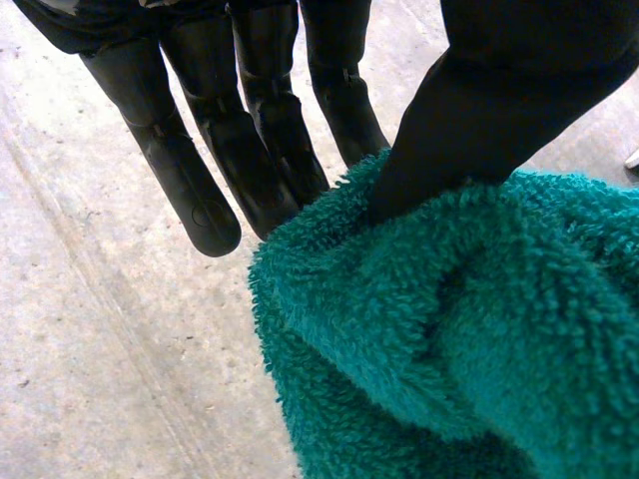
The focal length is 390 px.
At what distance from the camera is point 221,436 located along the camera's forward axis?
1.943 ft

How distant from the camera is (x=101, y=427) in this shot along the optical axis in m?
0.54

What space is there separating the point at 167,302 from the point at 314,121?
1.725 ft

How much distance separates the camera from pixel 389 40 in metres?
1.11

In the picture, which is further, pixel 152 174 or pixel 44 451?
pixel 152 174

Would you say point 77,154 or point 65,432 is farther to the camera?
point 77,154

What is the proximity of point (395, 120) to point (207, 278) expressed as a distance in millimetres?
631

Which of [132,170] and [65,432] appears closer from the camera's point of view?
[65,432]

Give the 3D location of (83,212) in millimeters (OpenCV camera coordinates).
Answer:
(-391, -51, 642)

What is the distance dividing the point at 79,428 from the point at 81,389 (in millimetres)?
51

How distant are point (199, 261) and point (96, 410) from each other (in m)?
0.27

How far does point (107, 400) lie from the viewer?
21.85 inches

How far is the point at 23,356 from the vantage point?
1.767 ft

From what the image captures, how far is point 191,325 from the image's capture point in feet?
2.09

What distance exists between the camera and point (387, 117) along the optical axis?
997 millimetres

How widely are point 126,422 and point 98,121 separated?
52.1 cm

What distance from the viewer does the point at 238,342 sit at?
65.6 cm

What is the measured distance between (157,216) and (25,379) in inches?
12.02

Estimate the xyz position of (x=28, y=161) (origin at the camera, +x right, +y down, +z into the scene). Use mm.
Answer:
(-481, -135, 640)

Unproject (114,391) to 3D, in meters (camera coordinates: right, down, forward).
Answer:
(-0.298, 0.215, 0.562)

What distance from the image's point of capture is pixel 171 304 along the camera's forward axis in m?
0.64
